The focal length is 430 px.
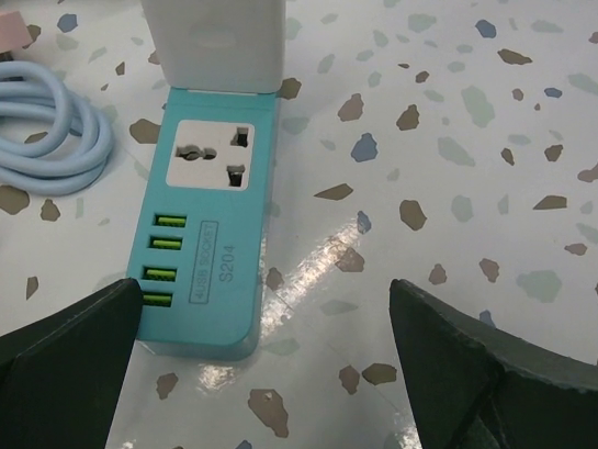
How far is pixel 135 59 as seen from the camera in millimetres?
238

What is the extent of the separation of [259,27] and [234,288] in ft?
0.324

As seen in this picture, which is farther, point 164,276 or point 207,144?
point 207,144

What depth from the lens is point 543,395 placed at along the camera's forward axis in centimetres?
6.3

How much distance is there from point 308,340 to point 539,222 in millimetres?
124

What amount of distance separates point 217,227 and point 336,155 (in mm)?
81

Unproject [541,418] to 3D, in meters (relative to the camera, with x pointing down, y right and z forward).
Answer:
(0.029, 0.036, 0.064)

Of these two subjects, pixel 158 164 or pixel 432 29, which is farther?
pixel 432 29

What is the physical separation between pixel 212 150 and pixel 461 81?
0.151m

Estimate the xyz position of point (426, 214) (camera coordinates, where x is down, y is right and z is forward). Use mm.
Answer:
(-5, 60, 205)

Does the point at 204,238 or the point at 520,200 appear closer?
the point at 204,238

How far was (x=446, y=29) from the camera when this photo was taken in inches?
10.21

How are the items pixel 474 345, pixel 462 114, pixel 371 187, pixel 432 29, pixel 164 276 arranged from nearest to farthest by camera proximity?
pixel 474 345 → pixel 164 276 → pixel 371 187 → pixel 462 114 → pixel 432 29

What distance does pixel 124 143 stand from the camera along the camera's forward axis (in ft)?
0.704

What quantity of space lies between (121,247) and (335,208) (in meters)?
0.100

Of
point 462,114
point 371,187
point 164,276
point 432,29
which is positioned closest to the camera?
point 164,276

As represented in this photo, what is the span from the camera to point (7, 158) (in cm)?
19.0

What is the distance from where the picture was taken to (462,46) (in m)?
0.253

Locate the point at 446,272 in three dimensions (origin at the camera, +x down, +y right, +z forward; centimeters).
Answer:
(2.2, 6.6, 19.3)

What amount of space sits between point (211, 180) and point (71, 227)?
2.93 inches

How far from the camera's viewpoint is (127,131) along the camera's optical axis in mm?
218

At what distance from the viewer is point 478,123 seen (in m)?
0.229

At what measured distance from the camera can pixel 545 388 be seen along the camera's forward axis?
0.063 metres
